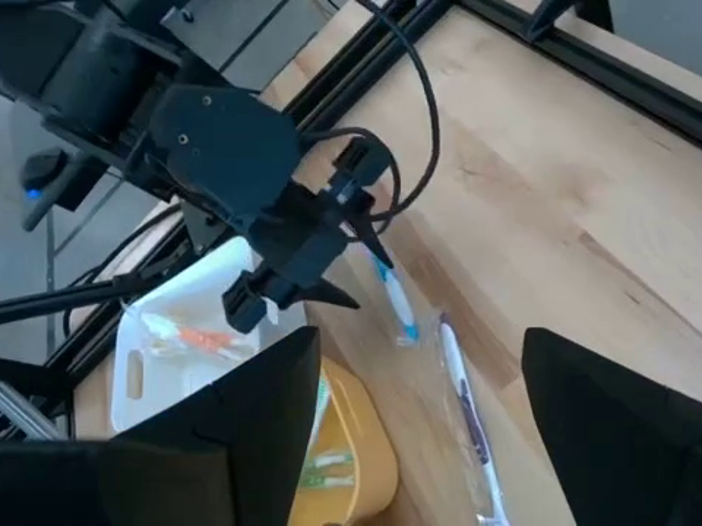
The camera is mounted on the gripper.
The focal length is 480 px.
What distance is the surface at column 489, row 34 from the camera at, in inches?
19.0 inches.
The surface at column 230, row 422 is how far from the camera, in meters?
0.063 meters.
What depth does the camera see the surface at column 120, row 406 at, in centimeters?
48.2 centimeters.
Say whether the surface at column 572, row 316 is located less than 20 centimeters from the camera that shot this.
Nope.
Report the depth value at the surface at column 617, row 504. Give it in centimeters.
6.8 centimeters.
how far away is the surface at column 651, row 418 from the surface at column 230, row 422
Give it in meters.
0.057 meters.
